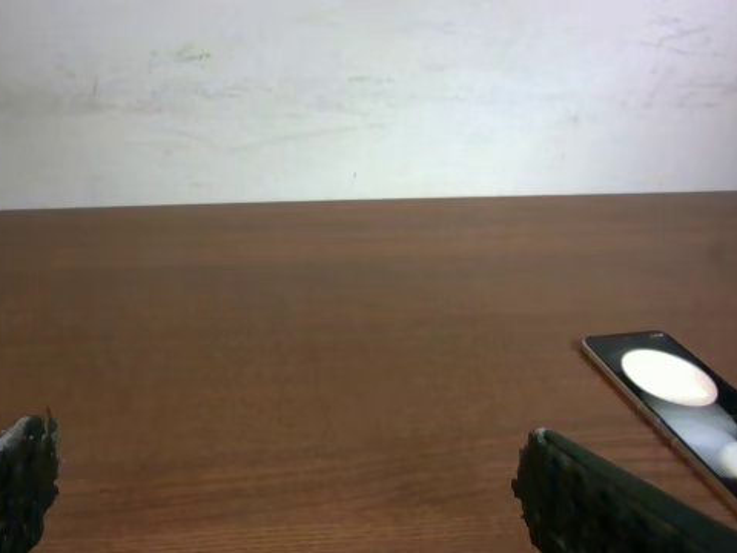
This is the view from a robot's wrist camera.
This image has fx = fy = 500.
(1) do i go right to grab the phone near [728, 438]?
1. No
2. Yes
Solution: 2. Yes
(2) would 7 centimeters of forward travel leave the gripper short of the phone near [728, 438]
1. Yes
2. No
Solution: 1. Yes
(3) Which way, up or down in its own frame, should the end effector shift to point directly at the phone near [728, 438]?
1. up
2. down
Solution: 2. down
